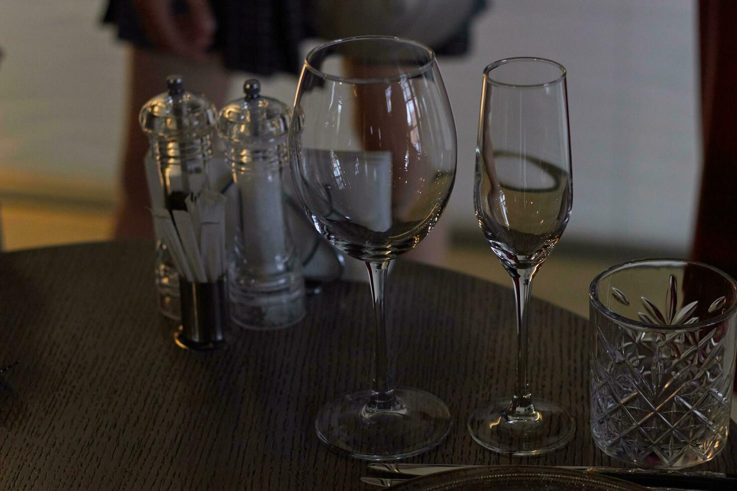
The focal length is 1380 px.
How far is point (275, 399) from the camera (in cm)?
80.2
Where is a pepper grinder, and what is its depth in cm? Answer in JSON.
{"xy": [261, 213], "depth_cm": 87.8}
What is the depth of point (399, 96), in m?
0.692
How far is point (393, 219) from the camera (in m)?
0.727
